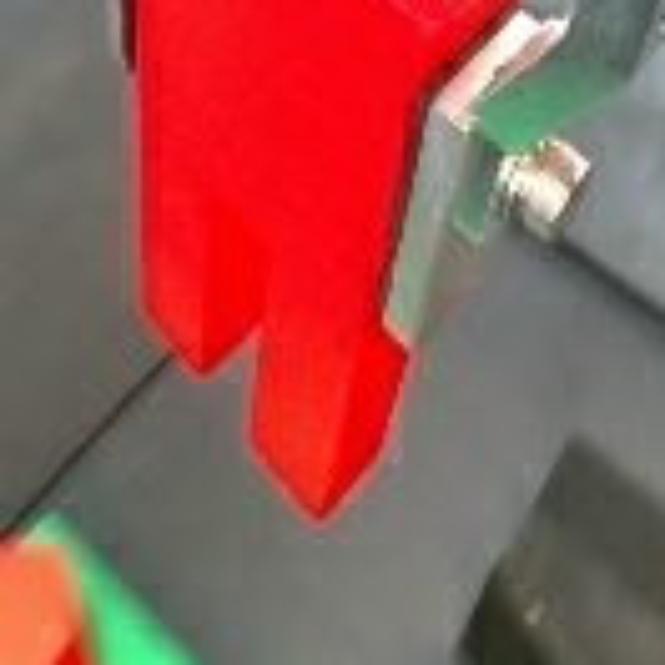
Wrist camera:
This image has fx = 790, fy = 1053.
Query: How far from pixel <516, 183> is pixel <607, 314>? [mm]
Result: The distance separating pixel <607, 314> and pixel <516, 183> is roughly 454 millimeters.
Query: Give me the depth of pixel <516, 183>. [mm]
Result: Pixel <516, 183> sits 109 millimeters from the camera.
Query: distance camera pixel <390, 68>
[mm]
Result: The depth at pixel <390, 68> is 111 millimeters.
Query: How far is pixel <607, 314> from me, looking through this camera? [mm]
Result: Pixel <607, 314> has a depth from the camera of 536 millimeters.
